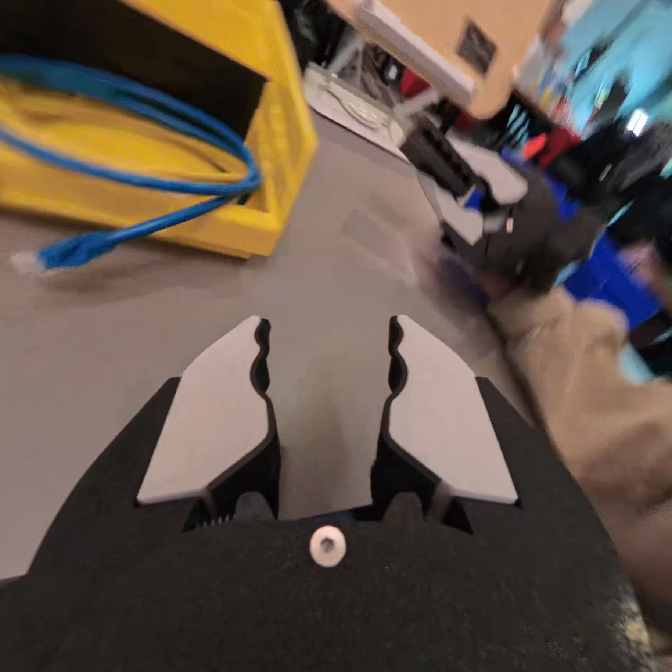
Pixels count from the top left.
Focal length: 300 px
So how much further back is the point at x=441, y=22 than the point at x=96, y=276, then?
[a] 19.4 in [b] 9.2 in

[b]

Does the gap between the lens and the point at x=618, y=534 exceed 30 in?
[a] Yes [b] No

[b]

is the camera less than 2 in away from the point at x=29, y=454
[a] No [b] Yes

[a]

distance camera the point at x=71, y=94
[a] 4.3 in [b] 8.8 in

[b]

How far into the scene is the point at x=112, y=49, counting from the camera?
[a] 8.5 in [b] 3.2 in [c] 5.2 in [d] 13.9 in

[a]

